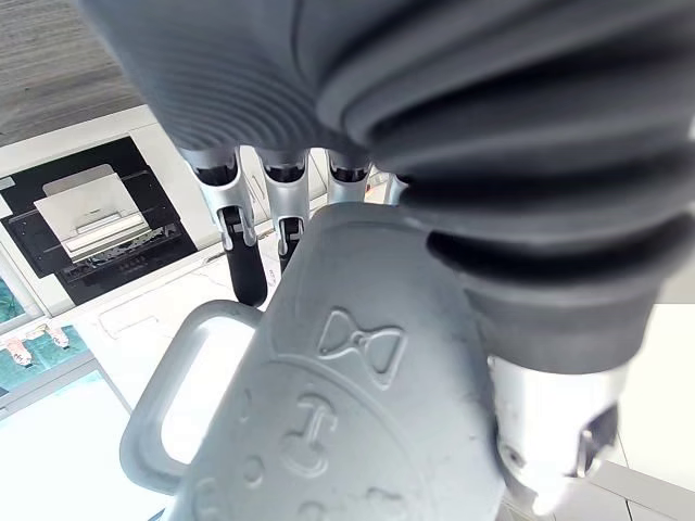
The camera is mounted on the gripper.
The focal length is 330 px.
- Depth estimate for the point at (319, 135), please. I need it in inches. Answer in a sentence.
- From the lens, the point at (319, 135) is about 3.3 inches away.
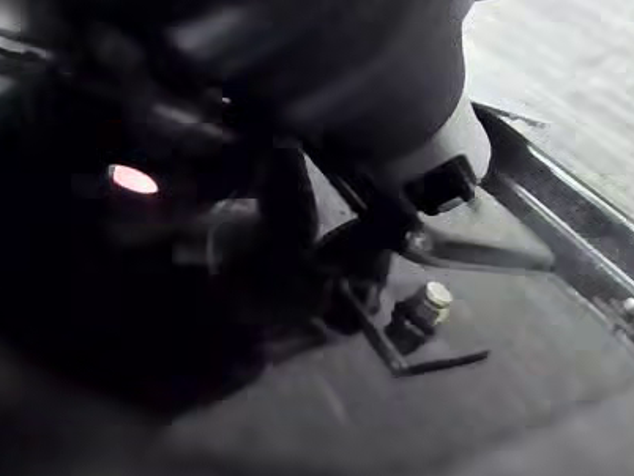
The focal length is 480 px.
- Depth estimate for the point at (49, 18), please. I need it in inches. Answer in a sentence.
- From the lens, the point at (49, 18) is about 4.4 inches away.
